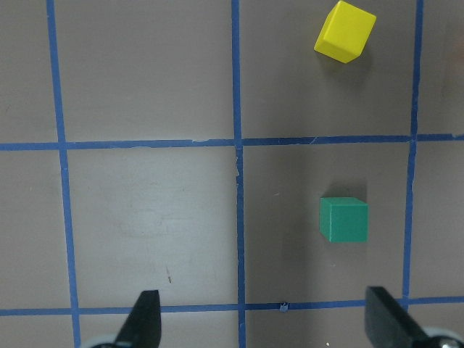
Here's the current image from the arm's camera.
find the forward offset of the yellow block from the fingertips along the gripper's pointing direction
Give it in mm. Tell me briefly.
Approx. 254mm.
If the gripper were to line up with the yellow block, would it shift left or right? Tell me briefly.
Looks like right.
